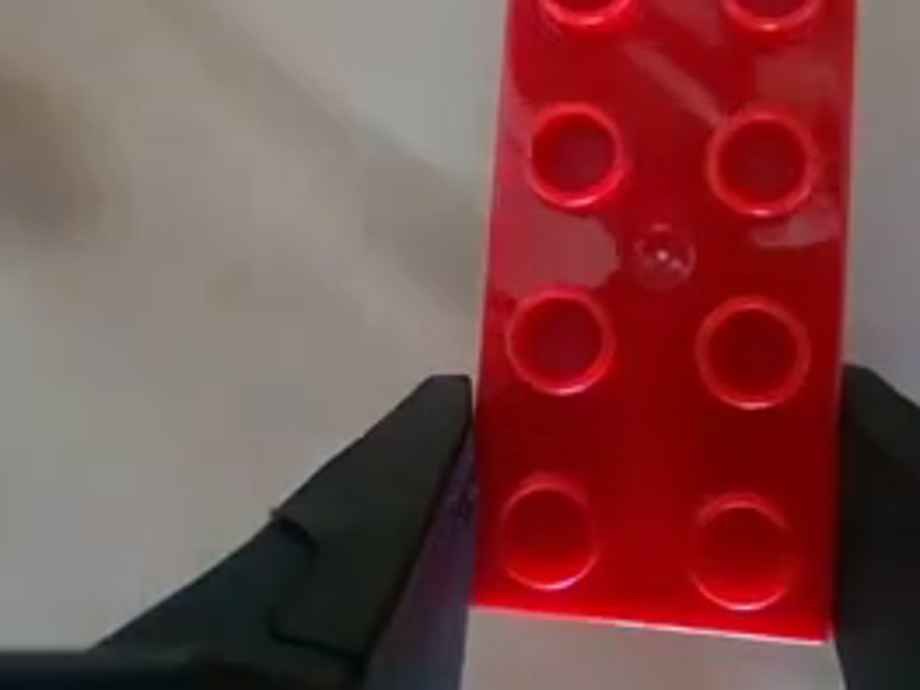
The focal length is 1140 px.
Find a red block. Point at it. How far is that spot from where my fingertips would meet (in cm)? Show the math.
Where the fingertips would meet: pixel (644, 437), depth ≈ 11.0 cm
Red block: pixel (659, 362), depth ≈ 9.3 cm
Ahead = object depth - fingertip depth = 9.3 - 11.0 = -1.7 cm
Right of the fingertips ≈ 0.0 cm
Down from the fingertips ≈ -0.9 cm
Distance = √(ahead² + right² + down²) = √((-1.7)² + 0.0² + (-0.9)²) = 1.9 cm
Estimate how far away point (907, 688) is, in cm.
7.9
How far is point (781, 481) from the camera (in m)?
0.090
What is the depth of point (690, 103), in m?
0.095
